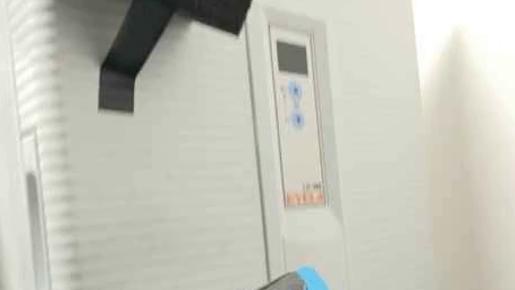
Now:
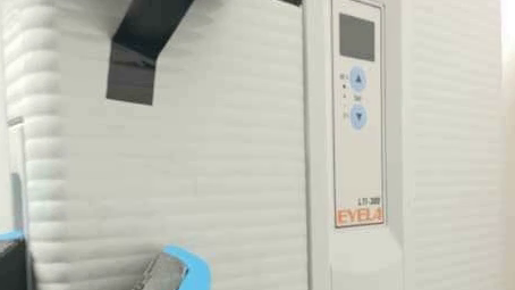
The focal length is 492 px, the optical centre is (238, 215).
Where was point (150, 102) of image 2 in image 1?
[131, 113]
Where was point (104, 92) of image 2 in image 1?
[97, 107]
